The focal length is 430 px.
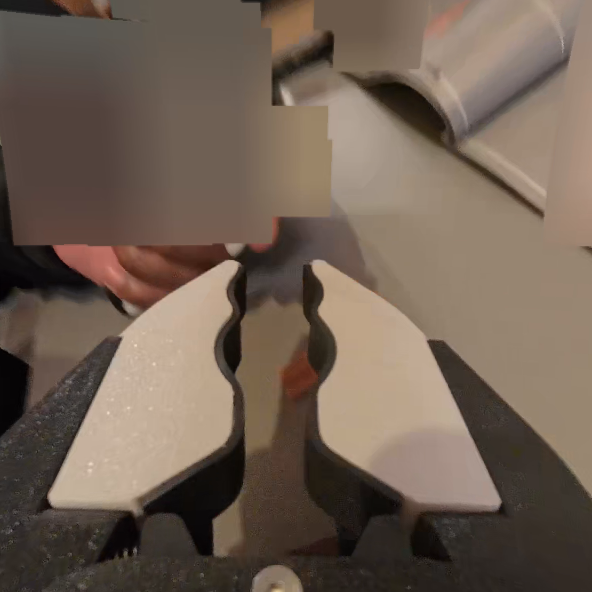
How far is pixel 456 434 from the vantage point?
0.075 metres

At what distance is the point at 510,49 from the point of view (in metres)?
0.192

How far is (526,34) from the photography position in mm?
190

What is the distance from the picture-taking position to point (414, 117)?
249 millimetres

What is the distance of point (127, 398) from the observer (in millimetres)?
78

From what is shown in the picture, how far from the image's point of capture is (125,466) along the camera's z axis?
0.217 ft

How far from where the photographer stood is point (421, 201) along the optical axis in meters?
0.215

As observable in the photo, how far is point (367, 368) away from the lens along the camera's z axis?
0.088m
